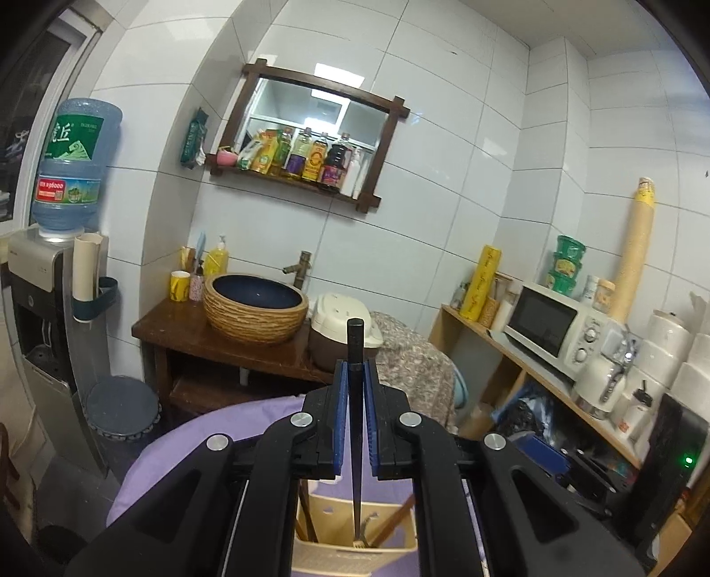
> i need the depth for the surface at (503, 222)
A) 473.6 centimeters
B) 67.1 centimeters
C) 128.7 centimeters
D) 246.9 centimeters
C
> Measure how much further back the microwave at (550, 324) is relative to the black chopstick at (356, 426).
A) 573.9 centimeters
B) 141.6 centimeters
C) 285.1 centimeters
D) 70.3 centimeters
D
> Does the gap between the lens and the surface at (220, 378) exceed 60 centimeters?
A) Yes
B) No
A
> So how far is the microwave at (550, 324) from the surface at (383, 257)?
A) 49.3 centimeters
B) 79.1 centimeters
B
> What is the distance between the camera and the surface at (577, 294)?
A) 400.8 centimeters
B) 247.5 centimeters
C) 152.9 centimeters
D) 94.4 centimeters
D
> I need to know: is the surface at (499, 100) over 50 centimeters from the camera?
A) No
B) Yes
B
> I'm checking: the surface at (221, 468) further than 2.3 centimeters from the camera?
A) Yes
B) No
A
